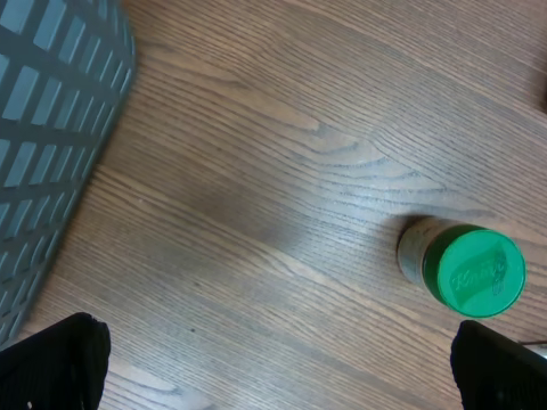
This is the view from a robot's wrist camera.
grip width for the jar:
2.3 in.
further back: the jar or the grey plastic lattice basket:
The jar.
